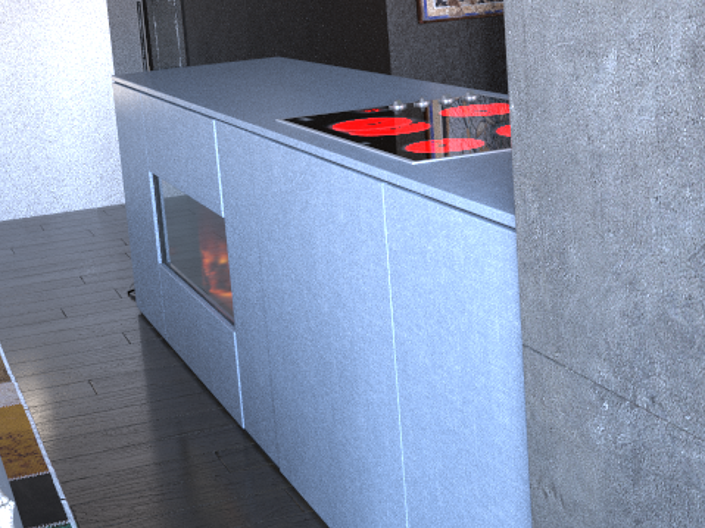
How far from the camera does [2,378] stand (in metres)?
3.94

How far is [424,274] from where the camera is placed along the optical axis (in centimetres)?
206

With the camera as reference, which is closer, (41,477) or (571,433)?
(571,433)

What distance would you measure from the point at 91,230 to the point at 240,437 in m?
2.94

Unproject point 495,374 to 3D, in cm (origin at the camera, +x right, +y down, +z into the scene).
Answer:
(20, 16, 188)

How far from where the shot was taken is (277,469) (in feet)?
10.3

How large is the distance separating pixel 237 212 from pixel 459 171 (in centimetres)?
111

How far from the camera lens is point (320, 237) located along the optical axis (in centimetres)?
253

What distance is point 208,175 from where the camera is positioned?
3.32 m

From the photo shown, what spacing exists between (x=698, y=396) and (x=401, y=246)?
0.82 meters

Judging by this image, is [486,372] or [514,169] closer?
[514,169]

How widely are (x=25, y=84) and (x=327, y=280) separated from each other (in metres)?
4.27

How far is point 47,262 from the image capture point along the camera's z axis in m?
5.48

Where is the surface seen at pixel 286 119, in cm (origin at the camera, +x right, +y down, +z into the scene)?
(-15, -32, 287)

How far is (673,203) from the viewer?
137cm

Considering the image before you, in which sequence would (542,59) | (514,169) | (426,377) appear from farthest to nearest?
1. (426,377)
2. (514,169)
3. (542,59)

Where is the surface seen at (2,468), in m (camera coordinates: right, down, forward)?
(-0.52, 0.30, 1.93)

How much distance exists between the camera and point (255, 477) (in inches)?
122

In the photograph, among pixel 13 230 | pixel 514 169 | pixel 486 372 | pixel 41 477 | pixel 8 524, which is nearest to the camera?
pixel 8 524

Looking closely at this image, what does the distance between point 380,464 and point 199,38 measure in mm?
8926

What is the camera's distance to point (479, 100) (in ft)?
9.60

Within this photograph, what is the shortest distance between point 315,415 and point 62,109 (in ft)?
13.5
